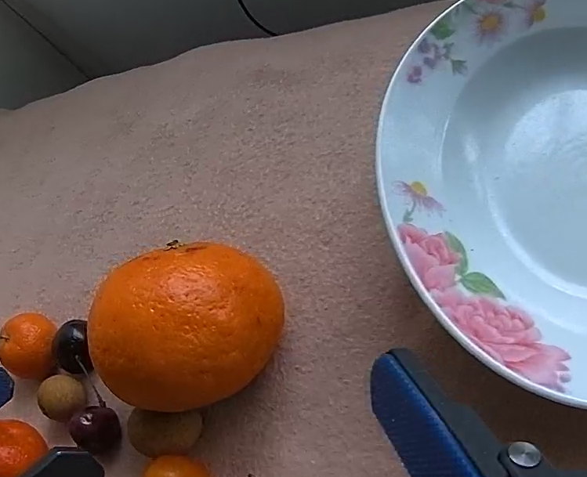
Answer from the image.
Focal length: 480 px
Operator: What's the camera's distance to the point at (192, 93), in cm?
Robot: About 28.2 cm.
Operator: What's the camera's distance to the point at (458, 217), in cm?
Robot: About 17.0 cm.
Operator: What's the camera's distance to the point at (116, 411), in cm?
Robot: About 20.5 cm.
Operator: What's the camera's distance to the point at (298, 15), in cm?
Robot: About 41.7 cm.
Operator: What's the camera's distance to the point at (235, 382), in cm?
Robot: About 15.8 cm.
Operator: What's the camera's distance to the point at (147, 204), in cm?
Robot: About 25.6 cm.
